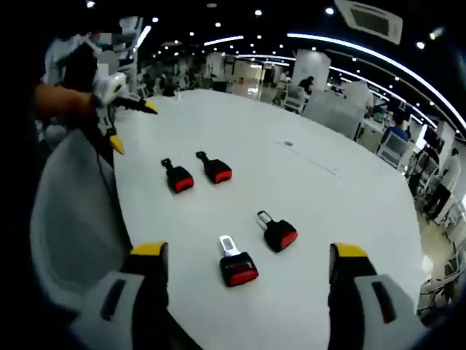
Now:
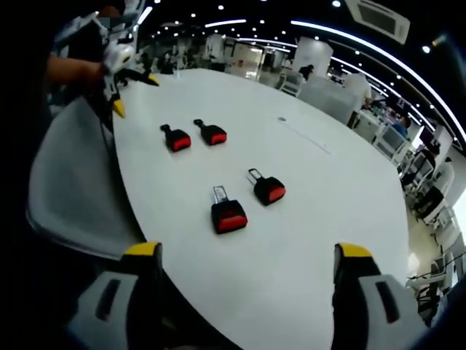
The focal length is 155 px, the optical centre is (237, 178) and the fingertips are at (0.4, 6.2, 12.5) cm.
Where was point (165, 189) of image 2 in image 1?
[169, 237]
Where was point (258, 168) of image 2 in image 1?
[267, 210]
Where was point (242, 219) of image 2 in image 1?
[253, 274]
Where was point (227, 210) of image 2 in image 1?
[237, 264]
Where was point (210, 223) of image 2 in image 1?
[220, 277]
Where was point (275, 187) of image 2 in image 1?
[287, 232]
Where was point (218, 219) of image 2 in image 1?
[228, 275]
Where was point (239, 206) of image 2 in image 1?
[249, 259]
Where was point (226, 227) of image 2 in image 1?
[237, 282]
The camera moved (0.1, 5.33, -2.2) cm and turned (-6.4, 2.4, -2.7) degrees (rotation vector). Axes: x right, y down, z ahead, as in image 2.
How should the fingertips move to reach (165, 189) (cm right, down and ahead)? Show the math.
In image 1: (169, 237)
Lens distortion: too large to triangulate
Estimated depth ≈ 27.1 cm
Right of the camera ≈ -13.8 cm
Down from the camera ≈ 2.1 cm
Offset = (right, down, depth) - fingertips = (-13.8, 2.1, 27.1) - (0.4, 6.2, 12.5) = (-14.2, -4.1, 14.6) cm
Between the fingers? no
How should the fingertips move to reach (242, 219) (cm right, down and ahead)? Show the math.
In image 1: (253, 274)
Lens distortion: too large to triangulate
Estimated depth ≈ 23.3 cm
Right of the camera ≈ 0.6 cm
Down from the camera ≈ 6.5 cm
Offset = (right, down, depth) - fingertips = (0.6, 6.5, 23.3) - (0.4, 6.2, 12.5) = (0.2, 0.3, 10.8) cm
Between the fingers? no
